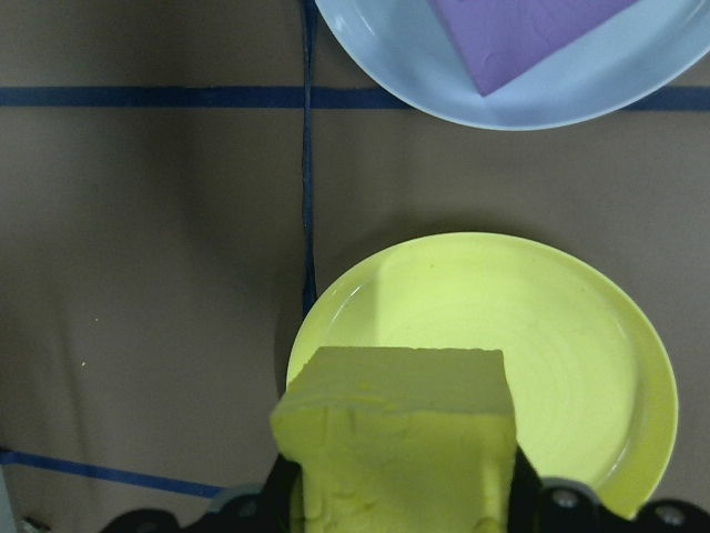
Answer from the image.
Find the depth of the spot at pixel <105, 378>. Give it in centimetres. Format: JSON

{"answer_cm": 32}

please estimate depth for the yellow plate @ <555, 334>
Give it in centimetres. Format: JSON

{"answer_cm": 26}

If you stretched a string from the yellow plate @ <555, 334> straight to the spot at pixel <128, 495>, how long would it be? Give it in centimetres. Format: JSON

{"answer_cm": 30}

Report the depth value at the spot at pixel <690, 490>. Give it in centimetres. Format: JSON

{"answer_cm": 27}

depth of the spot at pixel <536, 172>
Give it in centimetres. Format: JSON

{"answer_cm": 24}

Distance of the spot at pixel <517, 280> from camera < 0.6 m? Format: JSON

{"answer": true}

